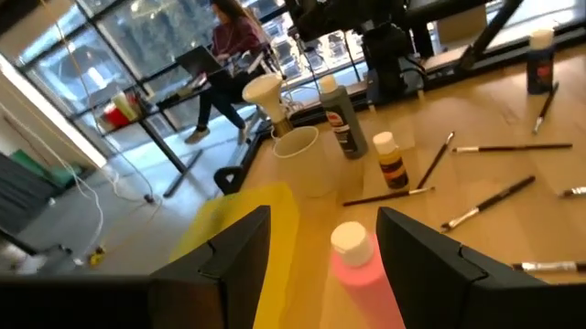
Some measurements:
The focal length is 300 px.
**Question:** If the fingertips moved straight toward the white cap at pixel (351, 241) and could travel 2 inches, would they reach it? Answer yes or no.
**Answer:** no

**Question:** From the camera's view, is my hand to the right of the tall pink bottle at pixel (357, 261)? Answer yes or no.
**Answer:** no

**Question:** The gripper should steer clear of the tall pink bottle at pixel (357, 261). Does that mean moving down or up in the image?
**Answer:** up

